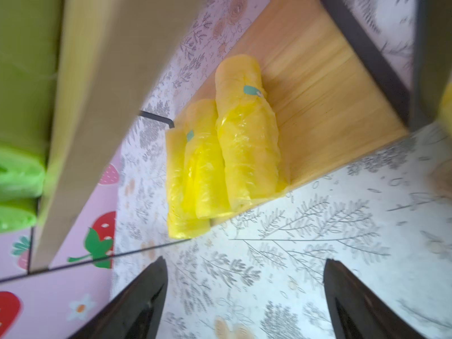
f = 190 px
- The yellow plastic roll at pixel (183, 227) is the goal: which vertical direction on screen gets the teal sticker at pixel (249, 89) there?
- down
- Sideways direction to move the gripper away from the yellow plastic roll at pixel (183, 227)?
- right
